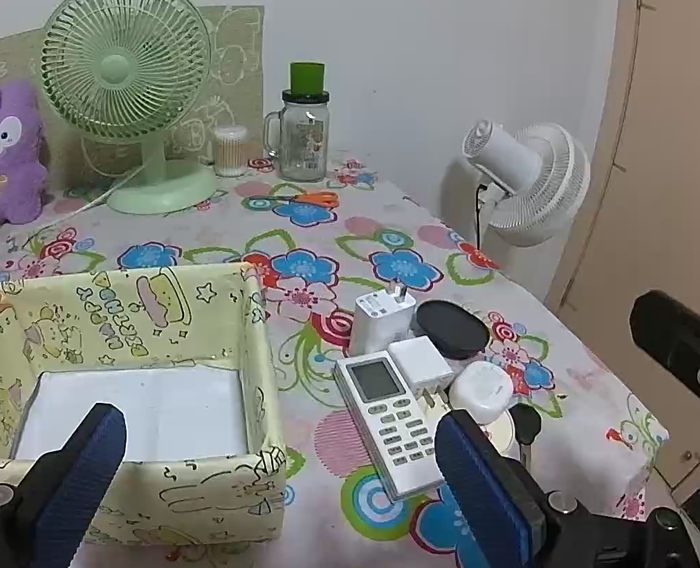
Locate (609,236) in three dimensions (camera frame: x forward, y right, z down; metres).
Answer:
(1.180, 0.841, -0.151)

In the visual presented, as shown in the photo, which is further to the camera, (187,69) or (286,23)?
(286,23)

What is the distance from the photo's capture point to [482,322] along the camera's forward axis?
418 mm

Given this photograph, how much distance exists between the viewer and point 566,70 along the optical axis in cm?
97.8

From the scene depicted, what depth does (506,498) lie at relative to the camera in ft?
0.250

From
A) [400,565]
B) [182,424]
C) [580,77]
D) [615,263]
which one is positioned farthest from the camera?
[615,263]

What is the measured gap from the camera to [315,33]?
667mm

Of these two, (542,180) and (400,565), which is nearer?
(400,565)

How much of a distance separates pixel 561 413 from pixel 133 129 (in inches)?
21.69

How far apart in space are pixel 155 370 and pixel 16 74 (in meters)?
0.560

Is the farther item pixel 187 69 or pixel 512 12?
pixel 512 12

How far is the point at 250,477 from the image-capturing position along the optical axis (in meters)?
0.163

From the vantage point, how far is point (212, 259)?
0.459 m

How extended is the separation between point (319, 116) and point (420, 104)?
332 mm

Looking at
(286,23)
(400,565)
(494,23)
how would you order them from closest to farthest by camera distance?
(400,565), (286,23), (494,23)

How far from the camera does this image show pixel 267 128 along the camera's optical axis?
728mm

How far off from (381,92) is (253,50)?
27.4 cm

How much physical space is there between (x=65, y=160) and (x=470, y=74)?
2.770ft

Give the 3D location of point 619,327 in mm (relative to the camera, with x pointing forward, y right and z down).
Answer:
(1193, 895, 132)

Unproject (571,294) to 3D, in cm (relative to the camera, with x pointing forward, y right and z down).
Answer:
(137.5, 79.7, 3.4)

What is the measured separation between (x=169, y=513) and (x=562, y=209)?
32.65 inches

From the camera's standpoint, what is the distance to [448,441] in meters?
0.107

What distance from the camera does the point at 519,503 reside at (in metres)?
0.074
